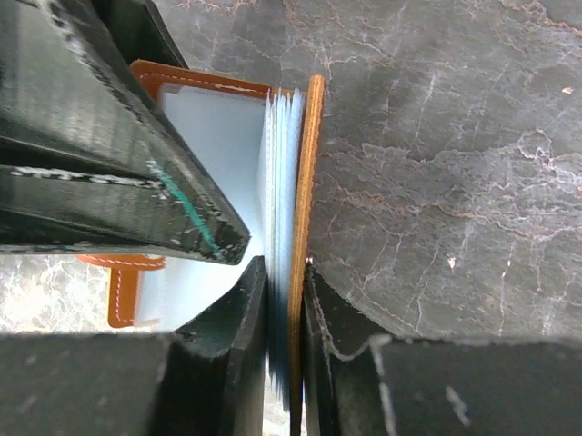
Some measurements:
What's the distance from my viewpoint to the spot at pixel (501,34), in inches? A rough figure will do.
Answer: roughly 6 inches
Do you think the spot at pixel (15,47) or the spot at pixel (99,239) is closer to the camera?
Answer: the spot at pixel (15,47)
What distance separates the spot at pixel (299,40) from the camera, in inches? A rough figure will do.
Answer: roughly 7 inches
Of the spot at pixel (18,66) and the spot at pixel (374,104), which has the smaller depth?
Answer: the spot at pixel (18,66)
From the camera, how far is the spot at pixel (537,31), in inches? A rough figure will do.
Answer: roughly 6 inches
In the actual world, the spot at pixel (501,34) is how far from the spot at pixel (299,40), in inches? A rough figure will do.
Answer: roughly 3 inches
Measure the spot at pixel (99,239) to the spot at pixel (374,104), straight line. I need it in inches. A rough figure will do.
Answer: roughly 5 inches
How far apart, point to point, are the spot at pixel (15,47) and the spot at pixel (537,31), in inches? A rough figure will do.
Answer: roughly 7 inches
